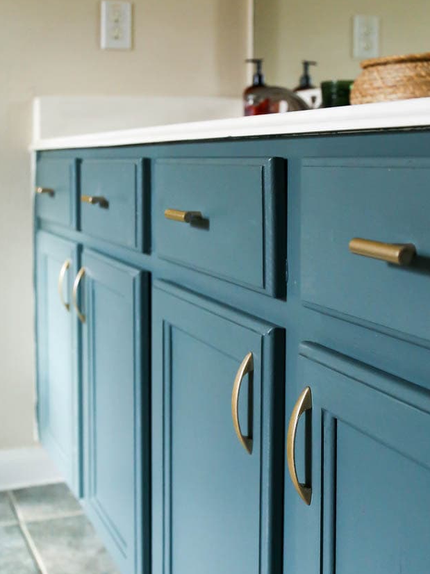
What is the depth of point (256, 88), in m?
2.070
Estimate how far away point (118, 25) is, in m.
2.484
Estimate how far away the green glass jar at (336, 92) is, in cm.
188.5
